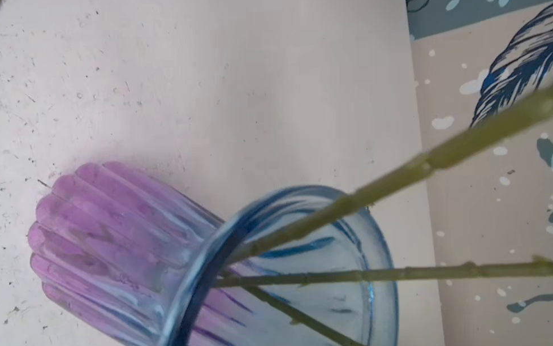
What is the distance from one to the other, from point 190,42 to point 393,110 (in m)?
0.315

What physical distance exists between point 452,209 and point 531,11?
0.258 meters

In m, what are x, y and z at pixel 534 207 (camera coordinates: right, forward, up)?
(0.320, 0.555, -0.042)

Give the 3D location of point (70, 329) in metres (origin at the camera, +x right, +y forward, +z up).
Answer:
(-0.161, 0.270, -0.114)

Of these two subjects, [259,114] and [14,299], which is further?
[259,114]

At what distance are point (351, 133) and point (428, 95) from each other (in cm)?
16.7

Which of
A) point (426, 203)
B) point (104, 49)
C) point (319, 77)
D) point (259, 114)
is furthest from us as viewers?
point (426, 203)

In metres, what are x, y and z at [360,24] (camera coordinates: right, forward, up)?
(0.095, 0.492, 0.167)

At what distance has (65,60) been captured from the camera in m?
0.261

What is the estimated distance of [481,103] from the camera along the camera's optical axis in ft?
1.826

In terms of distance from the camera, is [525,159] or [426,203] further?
[426,203]

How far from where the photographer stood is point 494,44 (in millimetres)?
527

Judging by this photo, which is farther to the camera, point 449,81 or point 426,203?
point 426,203

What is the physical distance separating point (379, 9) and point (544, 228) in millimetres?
335

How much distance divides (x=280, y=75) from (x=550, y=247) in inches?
16.32

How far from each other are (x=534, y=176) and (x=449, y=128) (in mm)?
111

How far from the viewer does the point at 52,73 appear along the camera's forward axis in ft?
0.838

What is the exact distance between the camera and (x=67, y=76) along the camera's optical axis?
0.262 meters

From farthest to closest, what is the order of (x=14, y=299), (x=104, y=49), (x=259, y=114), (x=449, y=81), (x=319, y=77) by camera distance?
(x=449, y=81)
(x=319, y=77)
(x=259, y=114)
(x=104, y=49)
(x=14, y=299)

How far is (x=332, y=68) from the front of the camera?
462mm

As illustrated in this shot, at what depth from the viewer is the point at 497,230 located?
0.593 meters

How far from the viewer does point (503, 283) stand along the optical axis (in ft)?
1.997

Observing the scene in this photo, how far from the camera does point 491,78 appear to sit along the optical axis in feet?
1.776
